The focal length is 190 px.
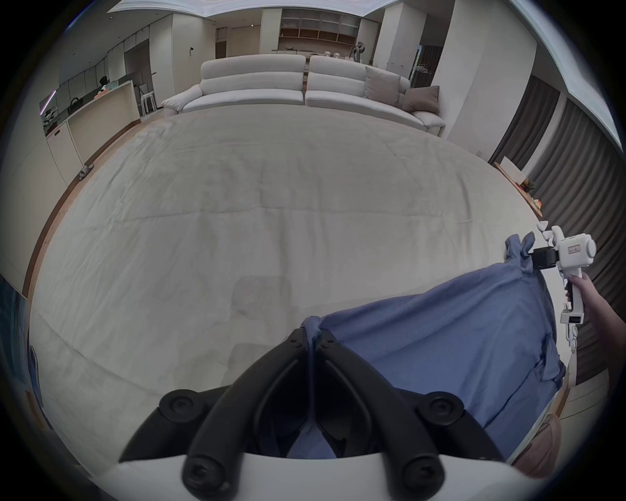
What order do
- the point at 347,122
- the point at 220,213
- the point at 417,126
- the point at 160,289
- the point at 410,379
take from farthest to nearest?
1. the point at 417,126
2. the point at 347,122
3. the point at 220,213
4. the point at 160,289
5. the point at 410,379

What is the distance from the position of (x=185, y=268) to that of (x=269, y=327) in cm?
11.1

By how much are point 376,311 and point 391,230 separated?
0.125m

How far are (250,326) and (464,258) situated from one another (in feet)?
1.013

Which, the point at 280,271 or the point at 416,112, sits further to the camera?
the point at 416,112

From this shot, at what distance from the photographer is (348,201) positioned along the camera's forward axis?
25.4cm

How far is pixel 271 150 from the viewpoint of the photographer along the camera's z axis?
1.031 ft

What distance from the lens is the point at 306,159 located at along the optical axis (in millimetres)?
306

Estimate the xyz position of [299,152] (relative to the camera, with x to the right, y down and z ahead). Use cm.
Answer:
(-2.6, -18.7, 31.8)

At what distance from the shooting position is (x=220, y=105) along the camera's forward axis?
111.8 centimetres

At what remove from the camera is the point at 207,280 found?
16.5 centimetres

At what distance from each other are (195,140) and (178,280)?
1.233ft

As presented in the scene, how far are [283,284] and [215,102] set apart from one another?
5.850 feet

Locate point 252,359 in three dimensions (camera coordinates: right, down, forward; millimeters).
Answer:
(-51, 91, 133)

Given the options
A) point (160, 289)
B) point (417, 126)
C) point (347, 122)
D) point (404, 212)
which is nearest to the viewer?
point (160, 289)

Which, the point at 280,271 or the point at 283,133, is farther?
the point at 283,133

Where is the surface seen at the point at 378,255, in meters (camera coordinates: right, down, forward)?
(0.076, 0.005, 0.208)

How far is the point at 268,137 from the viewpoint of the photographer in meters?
0.351

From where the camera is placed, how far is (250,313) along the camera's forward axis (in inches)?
6.11

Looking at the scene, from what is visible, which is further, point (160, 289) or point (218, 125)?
point (218, 125)

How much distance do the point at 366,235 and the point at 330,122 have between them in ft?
1.434

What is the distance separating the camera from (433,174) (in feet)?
1.207

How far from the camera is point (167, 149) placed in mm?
314
